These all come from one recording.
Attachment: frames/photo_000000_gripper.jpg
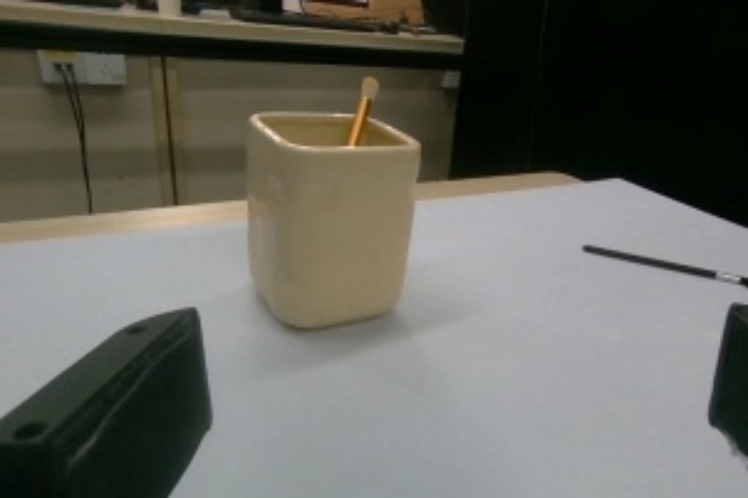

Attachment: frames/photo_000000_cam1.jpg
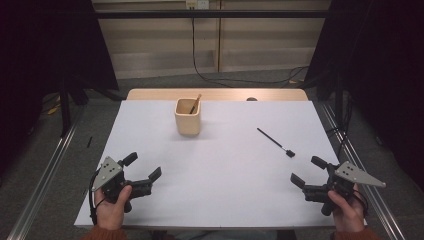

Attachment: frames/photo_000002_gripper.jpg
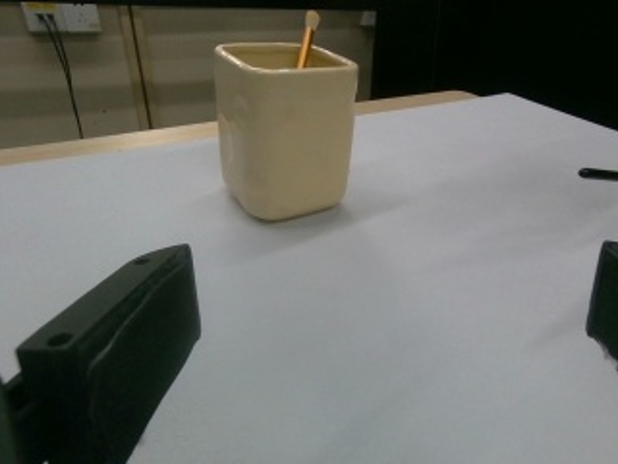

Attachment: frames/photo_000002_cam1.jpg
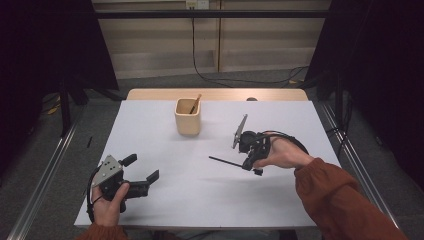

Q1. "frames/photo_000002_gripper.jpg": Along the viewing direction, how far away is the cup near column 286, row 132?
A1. ~269 mm

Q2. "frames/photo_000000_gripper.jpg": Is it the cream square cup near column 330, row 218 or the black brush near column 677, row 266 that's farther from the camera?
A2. The black brush

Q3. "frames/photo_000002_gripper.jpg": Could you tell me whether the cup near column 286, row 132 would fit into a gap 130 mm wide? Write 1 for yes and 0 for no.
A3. 1

